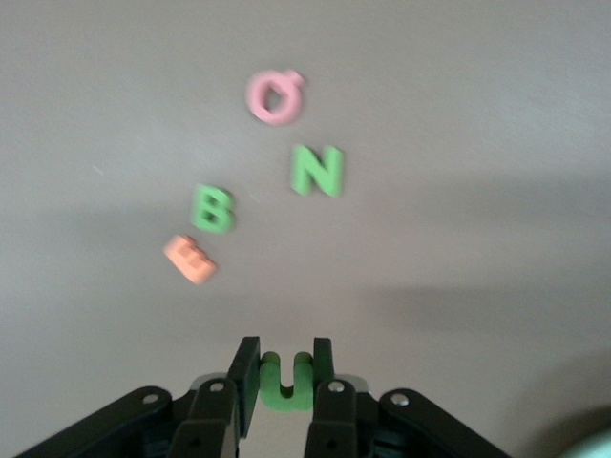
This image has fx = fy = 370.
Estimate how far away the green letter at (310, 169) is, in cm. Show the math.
Actual size ≈ 3.3 cm
Edges: (292, 169), (342, 171)
Apparent size = √((342 - 292)² + (171 - 169)²) = 50 px
Distance = focal length × actual size / apparent size = 370 × 3.3 / 50 = 24.4 cm
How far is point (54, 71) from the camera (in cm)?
27.3
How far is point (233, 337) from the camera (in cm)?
28.7
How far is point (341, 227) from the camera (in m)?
0.260
